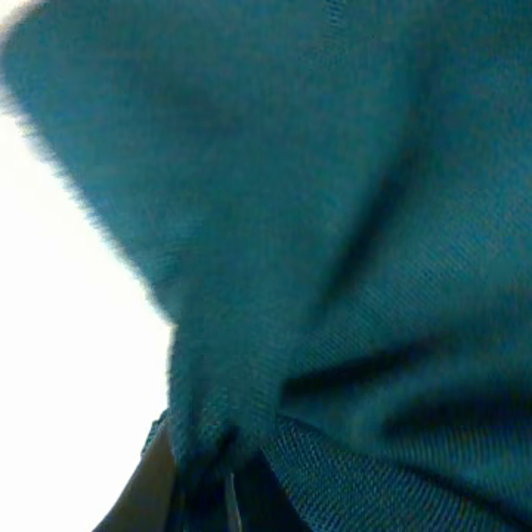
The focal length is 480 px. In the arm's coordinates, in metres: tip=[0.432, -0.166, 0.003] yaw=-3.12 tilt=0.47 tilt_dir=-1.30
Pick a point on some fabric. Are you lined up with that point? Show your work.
Fabric: at (370, 172)
Spot straight below the gripper: (208, 415)
Offset right in the image ≈ 0.036 m
Offset up in the image ≈ 0.056 m
Image right, in the arm's axes = (cos(yaw), sin(yaw)) = (cos(-3.12), sin(-3.12)) = (-1.000, -0.022)
Image up, in the arm's axes = (-sin(yaw), cos(yaw)) = (0.022, -1.000)
Move = offset right × image right + offset up × image up = 0.036 × (-1.000, -0.022) + 0.056 × (0.022, -1.000) = (-0.035, -0.057) m
New position = tip + move = (0.432, -0.166) + (-0.035, -0.057) = (0.397, -0.223) m
Distance to move = √((-0.035)² + (-0.057)²) = 0.067 m
Lined up (within 0.02 m)? 0.067 ≥ 0.02, so no
